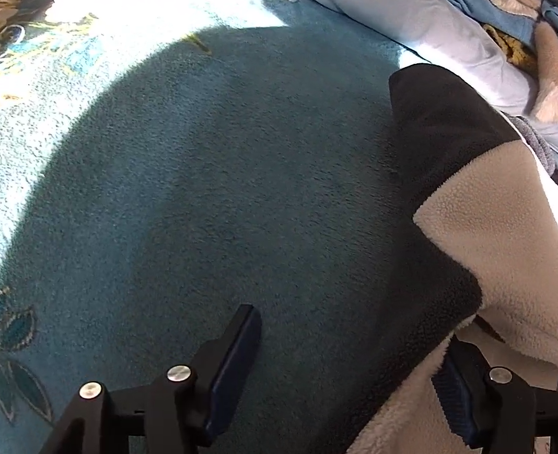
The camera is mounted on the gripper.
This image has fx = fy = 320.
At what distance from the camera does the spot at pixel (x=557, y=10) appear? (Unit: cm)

approx. 23.8cm

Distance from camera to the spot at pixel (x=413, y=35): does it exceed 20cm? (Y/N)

Y

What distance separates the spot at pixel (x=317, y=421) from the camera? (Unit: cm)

approx. 11.0cm

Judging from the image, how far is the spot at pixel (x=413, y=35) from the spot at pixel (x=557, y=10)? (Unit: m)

approx. 0.266m

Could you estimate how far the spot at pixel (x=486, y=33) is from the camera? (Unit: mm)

approx. 290mm

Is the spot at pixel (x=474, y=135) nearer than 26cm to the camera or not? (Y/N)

Y

